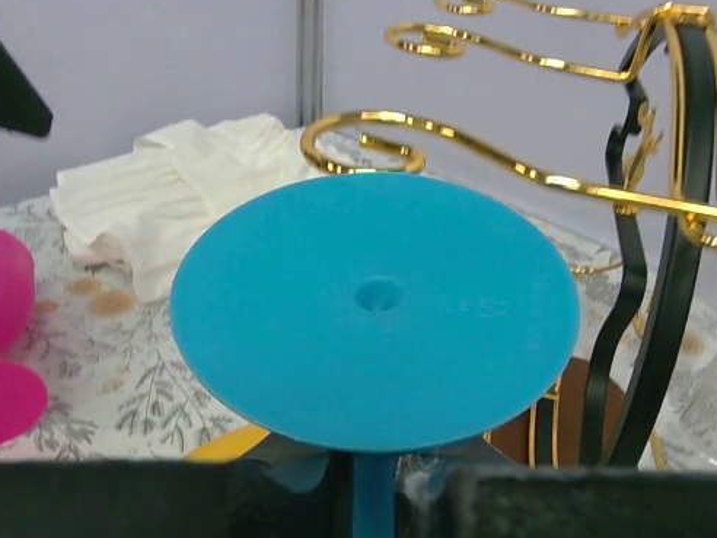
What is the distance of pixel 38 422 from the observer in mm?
396

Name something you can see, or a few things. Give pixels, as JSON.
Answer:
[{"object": "rack", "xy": [668, 181]}, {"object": "blue wine glass", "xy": [376, 312]}]

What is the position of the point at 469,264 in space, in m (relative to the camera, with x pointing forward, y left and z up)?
(0.107, -0.021, 0.001)

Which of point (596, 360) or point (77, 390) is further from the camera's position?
point (77, 390)

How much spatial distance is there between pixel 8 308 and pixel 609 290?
543mm

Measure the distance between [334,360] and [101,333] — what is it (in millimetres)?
446

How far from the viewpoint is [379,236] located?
0.115 meters

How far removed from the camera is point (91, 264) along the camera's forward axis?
0.553m

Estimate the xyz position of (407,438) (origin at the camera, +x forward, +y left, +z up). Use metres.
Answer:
(0.077, -0.007, -0.023)

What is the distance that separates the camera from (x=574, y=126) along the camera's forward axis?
669 mm

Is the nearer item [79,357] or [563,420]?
[563,420]

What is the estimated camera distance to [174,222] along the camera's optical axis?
563mm

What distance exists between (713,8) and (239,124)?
53.1cm

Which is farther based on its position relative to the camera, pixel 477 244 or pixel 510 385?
pixel 477 244

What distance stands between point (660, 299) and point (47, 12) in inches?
27.71

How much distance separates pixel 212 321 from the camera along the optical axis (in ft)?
0.315

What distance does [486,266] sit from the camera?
0.107 meters

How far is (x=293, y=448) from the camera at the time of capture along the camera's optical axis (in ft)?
0.274
